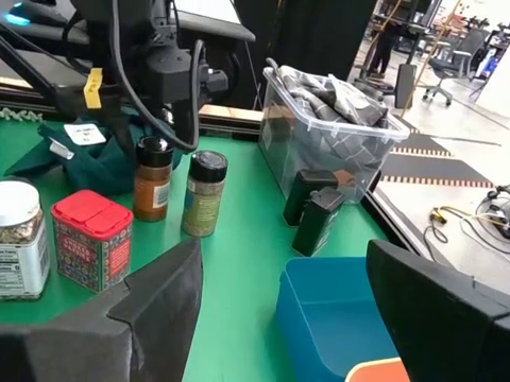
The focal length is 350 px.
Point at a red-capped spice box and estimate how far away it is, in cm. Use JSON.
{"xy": [91, 221], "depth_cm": 31.3}
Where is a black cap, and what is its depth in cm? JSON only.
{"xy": [206, 162], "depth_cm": 39.8}
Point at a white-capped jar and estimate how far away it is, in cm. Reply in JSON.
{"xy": [11, 244], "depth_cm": 27.9}
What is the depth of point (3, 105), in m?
0.590
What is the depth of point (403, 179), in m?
2.840
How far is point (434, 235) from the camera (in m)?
2.251
